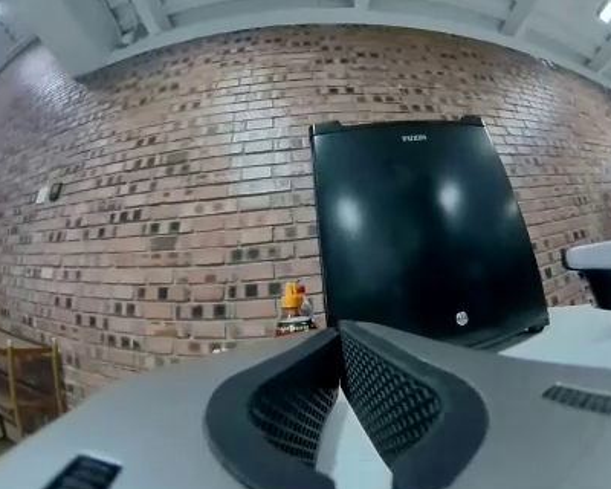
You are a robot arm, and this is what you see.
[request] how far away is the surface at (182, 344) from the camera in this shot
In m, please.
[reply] 0.733 m
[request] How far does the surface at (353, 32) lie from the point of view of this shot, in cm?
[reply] 102.7 cm
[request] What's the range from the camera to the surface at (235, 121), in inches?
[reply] 35.7 in
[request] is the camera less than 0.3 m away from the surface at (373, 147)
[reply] no
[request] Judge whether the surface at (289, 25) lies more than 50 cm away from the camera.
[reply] yes
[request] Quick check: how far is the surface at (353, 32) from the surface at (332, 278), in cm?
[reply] 149.9 cm
